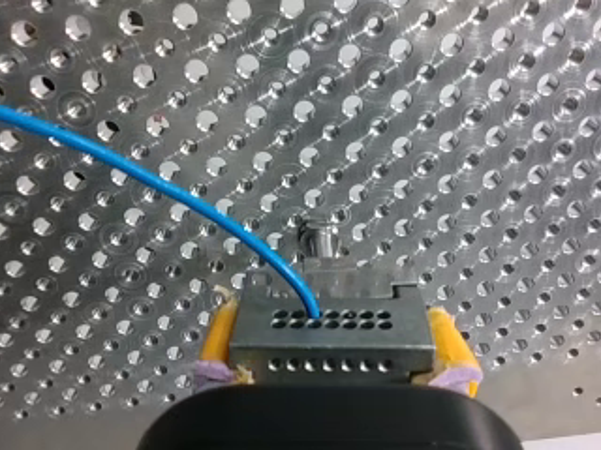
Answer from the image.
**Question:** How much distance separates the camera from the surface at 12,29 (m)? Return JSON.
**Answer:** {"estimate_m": 0.216}

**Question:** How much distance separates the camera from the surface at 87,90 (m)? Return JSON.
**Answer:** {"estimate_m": 0.229}

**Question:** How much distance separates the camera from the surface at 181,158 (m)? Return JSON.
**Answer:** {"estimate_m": 0.245}

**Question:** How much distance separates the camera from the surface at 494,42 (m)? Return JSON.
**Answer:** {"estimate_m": 0.230}

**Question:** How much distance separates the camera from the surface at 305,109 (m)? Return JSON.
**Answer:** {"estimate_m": 0.239}

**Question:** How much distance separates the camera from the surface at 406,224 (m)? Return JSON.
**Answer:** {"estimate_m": 0.274}

